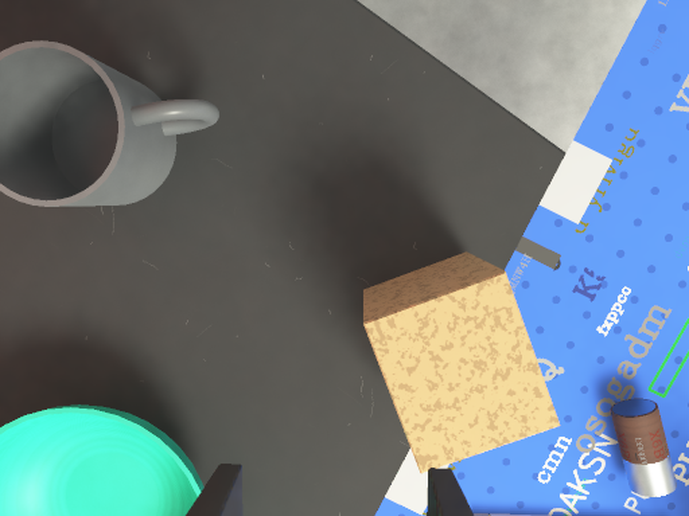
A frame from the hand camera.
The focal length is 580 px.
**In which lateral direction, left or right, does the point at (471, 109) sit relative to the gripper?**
Right.

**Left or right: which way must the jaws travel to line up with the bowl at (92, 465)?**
Left.

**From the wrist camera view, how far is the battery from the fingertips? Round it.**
25 cm.

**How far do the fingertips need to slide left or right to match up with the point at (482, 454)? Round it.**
8 cm to the right.

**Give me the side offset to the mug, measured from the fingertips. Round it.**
16 cm to the left.

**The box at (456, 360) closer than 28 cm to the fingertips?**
Yes.

